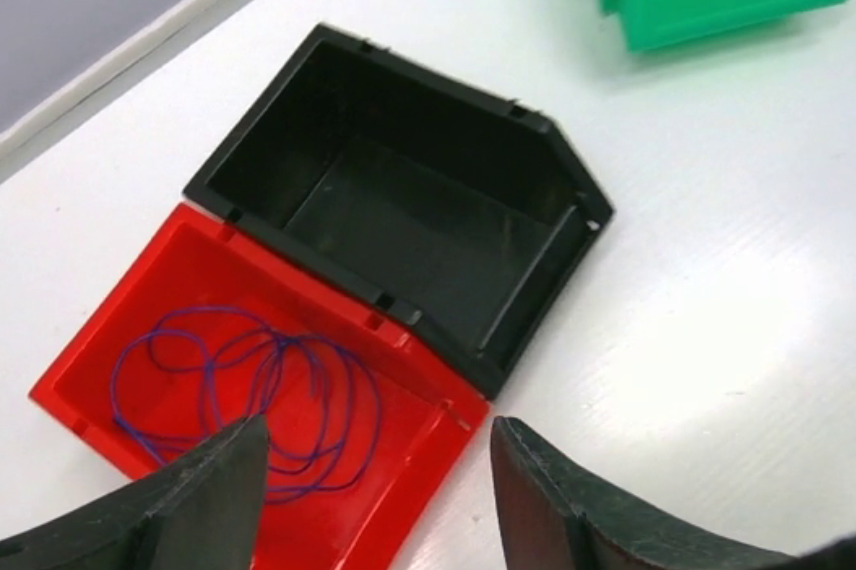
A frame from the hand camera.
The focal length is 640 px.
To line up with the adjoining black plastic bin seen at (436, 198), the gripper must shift right.
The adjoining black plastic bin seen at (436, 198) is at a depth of 14.7 in.
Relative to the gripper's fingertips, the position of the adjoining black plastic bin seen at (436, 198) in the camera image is higher.
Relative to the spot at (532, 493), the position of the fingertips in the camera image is higher.
